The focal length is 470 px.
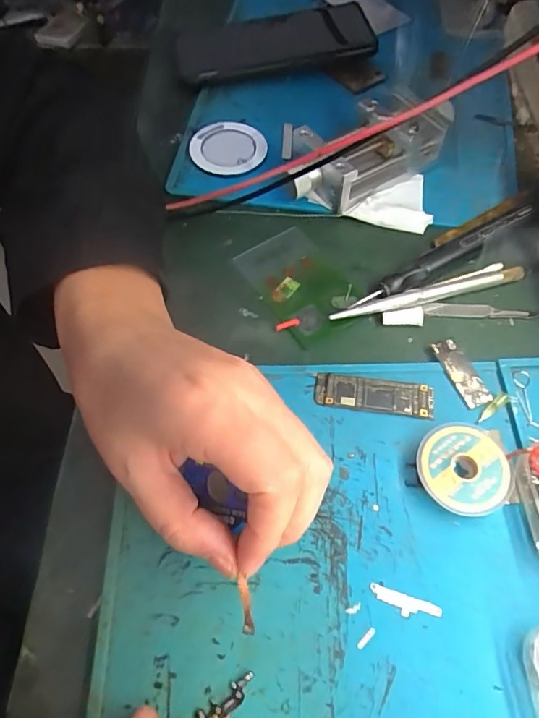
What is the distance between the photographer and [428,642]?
201mm

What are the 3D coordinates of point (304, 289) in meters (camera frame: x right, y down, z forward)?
(0.022, -0.044, 0.300)

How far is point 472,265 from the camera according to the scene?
0.301 m

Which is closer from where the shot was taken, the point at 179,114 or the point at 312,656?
the point at 312,656

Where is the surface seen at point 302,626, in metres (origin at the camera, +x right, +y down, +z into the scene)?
(0.015, 0.119, 0.204)

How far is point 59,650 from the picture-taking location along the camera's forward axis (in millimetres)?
203

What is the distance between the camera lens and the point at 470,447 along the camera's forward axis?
23.1 centimetres

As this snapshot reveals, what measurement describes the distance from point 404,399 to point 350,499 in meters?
0.063

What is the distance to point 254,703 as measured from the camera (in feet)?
0.626

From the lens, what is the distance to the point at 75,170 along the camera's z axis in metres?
0.299

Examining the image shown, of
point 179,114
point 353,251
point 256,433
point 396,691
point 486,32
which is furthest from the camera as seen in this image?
point 486,32

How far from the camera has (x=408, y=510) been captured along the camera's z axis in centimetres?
22.9

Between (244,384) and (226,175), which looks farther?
(226,175)

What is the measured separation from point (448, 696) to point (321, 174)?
0.974ft

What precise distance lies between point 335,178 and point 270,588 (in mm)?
245

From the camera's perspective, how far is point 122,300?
9.19 inches

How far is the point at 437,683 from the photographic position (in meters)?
0.193

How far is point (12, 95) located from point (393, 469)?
1.023 ft

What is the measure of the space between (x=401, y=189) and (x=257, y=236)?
11.0 centimetres

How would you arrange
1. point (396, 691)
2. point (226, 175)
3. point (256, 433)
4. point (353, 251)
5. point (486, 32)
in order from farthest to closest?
point (486, 32)
point (226, 175)
point (353, 251)
point (396, 691)
point (256, 433)

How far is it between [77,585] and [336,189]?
0.895 feet

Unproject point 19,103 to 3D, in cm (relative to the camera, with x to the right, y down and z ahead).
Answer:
(-15.2, -15.5, 29.0)

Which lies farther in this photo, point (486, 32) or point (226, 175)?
point (486, 32)
